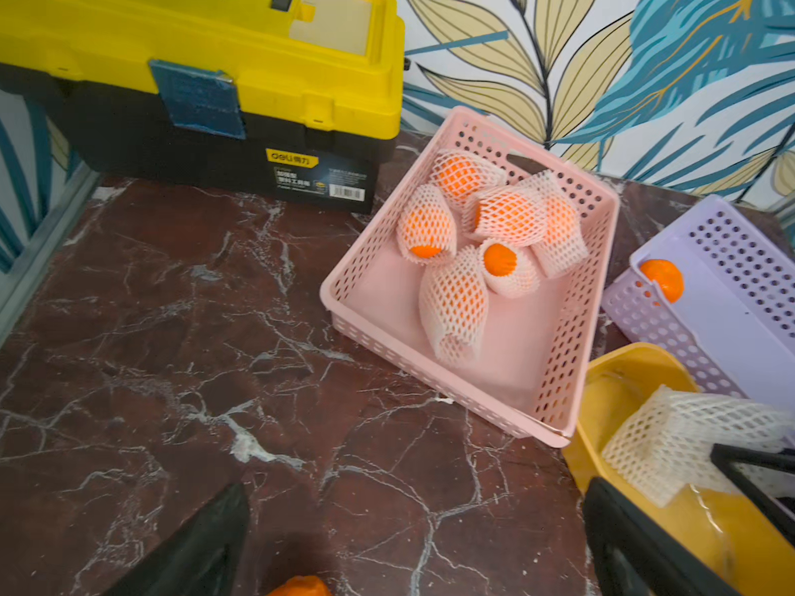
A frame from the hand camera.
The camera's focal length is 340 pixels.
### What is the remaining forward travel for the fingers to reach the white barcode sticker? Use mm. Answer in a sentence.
Counting only the direction the gripper points, the white barcode sticker is ahead of the jaw tips by 362 mm.

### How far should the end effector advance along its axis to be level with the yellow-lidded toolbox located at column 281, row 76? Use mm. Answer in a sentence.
The approach-axis offset between the TCP and the yellow-lidded toolbox located at column 281, row 76 is 286 mm.

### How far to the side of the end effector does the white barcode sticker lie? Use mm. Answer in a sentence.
Lining my fingers up with the white barcode sticker takes a sideways move of 94 mm to the left.

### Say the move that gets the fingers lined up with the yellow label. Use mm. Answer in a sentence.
Aligning the claw with the yellow label in the end effector's frame takes 150 mm to the left and 54 mm up.

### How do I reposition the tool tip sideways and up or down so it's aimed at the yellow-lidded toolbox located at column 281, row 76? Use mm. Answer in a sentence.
You point straight at the yellow-lidded toolbox located at column 281, row 76 after moving 118 mm to the left and 119 mm up.

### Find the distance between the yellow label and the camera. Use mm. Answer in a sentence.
In camera coordinates, the yellow label has a depth of 368 mm.

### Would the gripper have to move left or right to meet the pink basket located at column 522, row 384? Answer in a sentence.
The pink basket located at column 522, row 384 is positioned to the gripper's right.

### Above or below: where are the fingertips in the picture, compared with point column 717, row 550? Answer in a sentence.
In the picture, the fingertips are above point column 717, row 550.

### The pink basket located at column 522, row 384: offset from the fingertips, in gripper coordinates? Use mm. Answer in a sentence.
In the end effector's own frame, reaching the pink basket located at column 522, row 384 takes a move of 126 mm to the right, 172 mm down and 249 mm forward.

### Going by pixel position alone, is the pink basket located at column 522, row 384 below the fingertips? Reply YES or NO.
NO.

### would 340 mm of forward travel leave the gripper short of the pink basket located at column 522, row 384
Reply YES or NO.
NO

